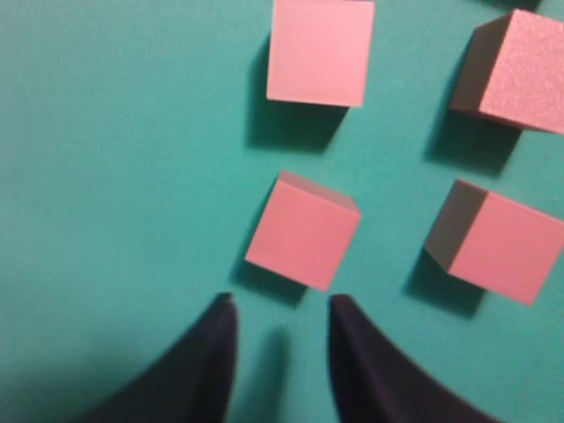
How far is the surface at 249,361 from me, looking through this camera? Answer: 7.3 in
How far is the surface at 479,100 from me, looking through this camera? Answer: 5.3 in
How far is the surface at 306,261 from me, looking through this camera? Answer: 5.6 in
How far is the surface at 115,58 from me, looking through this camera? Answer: 6.4 in
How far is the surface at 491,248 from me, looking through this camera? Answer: 5.5 in
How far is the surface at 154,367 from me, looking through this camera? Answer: 3.2 in
